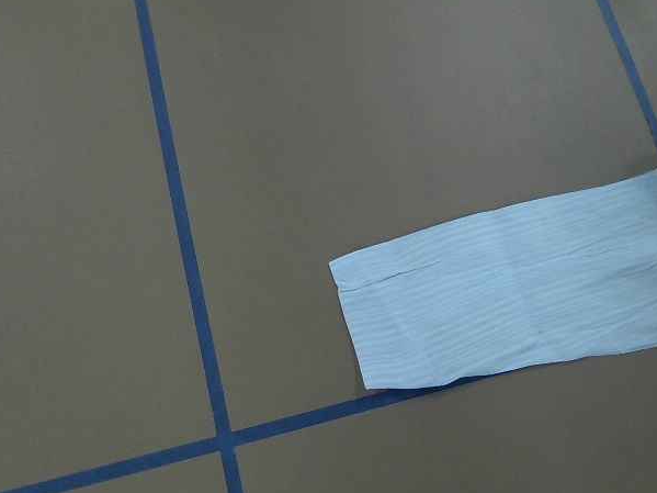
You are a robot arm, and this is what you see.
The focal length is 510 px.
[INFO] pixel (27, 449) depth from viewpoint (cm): 34
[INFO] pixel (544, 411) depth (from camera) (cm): 37
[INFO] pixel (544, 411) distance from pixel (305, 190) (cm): 24
